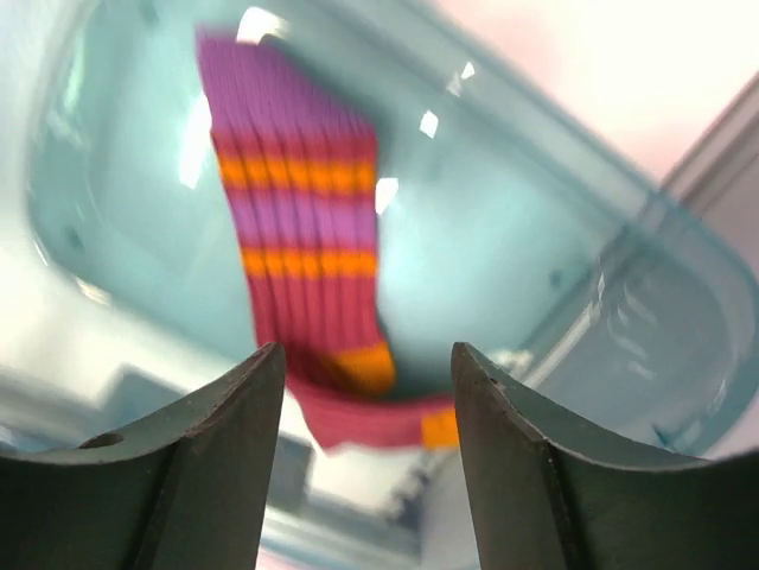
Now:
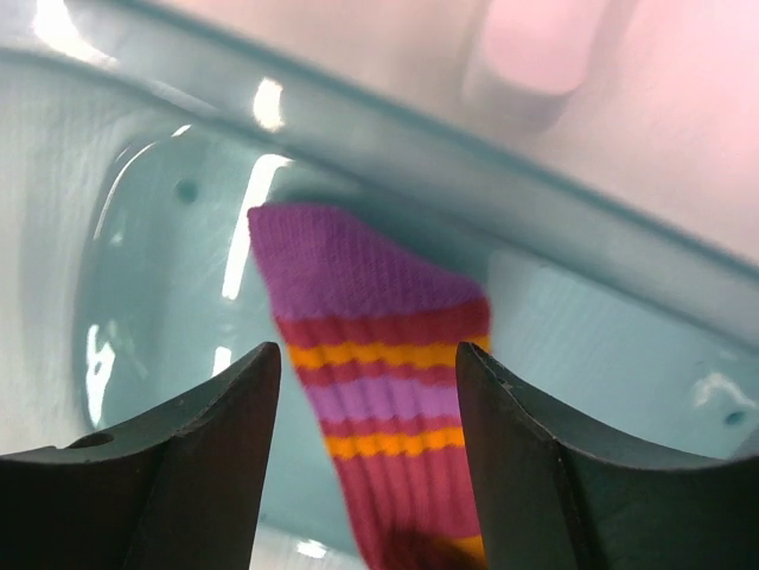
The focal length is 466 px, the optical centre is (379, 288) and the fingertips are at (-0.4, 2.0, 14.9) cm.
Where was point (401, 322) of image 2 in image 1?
[309, 147]
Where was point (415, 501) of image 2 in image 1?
[310, 320]
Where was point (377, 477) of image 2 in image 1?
[280, 289]
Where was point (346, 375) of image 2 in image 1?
[263, 193]
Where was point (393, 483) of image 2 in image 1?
[293, 301]
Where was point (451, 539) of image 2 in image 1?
[334, 359]
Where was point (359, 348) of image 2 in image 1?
[275, 168]
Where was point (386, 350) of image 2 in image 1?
[295, 171]
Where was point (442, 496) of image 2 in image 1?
[331, 318]
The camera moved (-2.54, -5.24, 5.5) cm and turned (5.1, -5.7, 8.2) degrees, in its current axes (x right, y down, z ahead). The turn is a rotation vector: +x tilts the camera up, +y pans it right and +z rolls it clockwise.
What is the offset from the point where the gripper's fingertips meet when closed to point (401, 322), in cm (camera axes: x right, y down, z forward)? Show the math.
Same point in image 1: (309, 147)
Lens distortion: small
Without the rotation = (309, 147) rotated by (-5.1, 5.7, -8.2) degrees = (341, 200)
Disparity in y = 200 - 322 = -122 px
Pixels from centre = 200 - 288 = -88 px
Depth = (focal length · move down - pixels from centre · move ahead) / disparity = (466 · (-5.24) - (-88) · 5.5) / (-122) = (-2441.84 - (-484)) / (-122) = -1957.84 / (-122) = 16.0 cm
Right of the camera = (x - centre x) · depth / focal length = (401 - 379) · 16.0 / 466 = 0.8 cm
Down from the camera = (y - centre y) · depth / focal length = (322 - 288) · 16.0 / 466 = 1.2 cm
From the fingertips = (right, down, depth) - fingertips = (0.8, 1.2, 16.0) - (-0.4, 2.0, 14.9) = (1.2, -0.8, 1.1) cm
Between the fingers? maybe
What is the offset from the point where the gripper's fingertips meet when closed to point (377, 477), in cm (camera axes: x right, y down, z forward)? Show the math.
Same point in image 1: (280, 289)
Lens distortion: small
Without the rotation = (280, 289) rotated by (-5.1, 5.7, -8.2) degrees = (331, 341)
Disparity in y = 341 - 477 = -136 px
Pixels from centre = 341 - 288 = 53 px
Depth = (focal length · move down - pixels from centre · move ahead) / disparity = (466 · (-5.24) - 53 · 5.5) / (-136) = (-2441.84 - 291.5) / (-136) = -2733.34 / (-136) = 20.1 cm
Right of the camera = (x - centre x) · depth / focal length = (377 - 379) · 20.1 / 466 = -0.1 cm
Down from the camera = (y - centre y) · depth / focal length = (477 - 288) · 20.1 / 466 = 8.2 cm
From the fingertips = (right, down, depth) - fingertips = (-0.1, 8.2, 20.1) - (-0.4, 2.0, 14.9) = (0.3, 6.2, 5.2) cm
Between the fingers? no
